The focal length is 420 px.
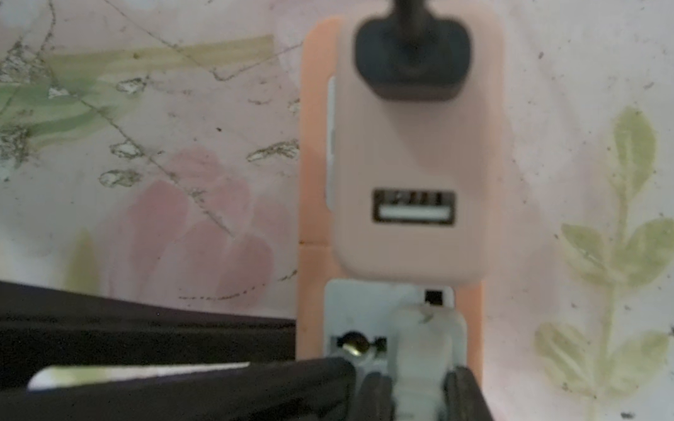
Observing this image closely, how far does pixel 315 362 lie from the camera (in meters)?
0.108

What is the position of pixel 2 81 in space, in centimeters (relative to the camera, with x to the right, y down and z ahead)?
(-11.7, -4.5, 17.1)

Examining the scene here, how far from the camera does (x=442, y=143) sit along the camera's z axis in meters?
0.059

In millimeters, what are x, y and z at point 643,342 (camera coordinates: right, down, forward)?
(97, 39, 124)

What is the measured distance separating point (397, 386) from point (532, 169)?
7.6cm

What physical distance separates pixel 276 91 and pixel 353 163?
0.090 meters

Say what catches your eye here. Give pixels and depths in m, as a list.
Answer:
- white plug (422, 338): 0.100 m

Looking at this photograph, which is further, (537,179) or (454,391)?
(537,179)

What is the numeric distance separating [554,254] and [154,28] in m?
0.153

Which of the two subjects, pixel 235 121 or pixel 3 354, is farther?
pixel 235 121

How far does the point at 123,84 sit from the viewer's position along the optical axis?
6.26 inches

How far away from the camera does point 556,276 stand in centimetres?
12.9

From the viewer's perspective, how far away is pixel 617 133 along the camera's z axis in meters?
0.118

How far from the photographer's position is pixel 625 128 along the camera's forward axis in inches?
4.62

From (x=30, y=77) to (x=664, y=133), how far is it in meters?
0.216

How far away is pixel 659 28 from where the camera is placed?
0.111 metres

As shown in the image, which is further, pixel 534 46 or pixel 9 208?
pixel 9 208

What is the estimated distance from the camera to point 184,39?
151 mm
